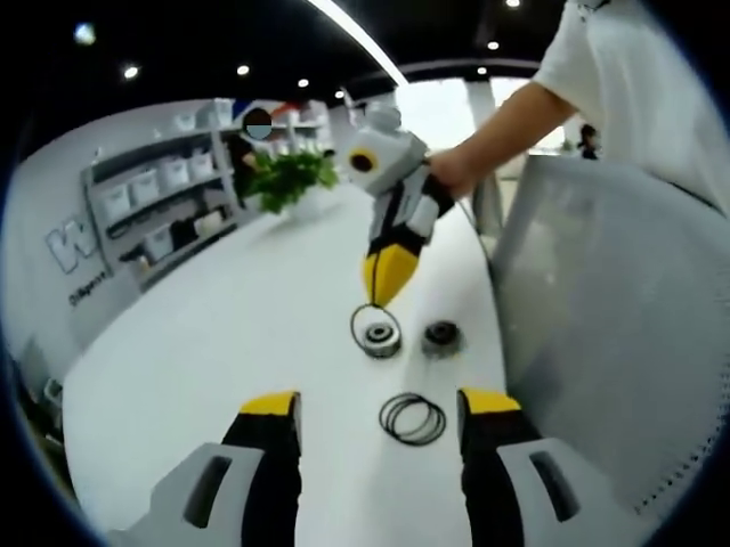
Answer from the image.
Is point (300,230) further away from the camera than point (257,283)? True or false?
True
From this vantage point, how far off is point (397,98)? A rough figure will do.
4.03m
Report the depth difference of point (315,182) with respect to point (412,388). A rough figure will do.
0.62m
From where the camera is, is point (432,427) the more distant one compared to point (426,277)? True or false?
False
How far apart, point to point, are point (315,182) and point (412,388)? A rough figure will do.
0.81m
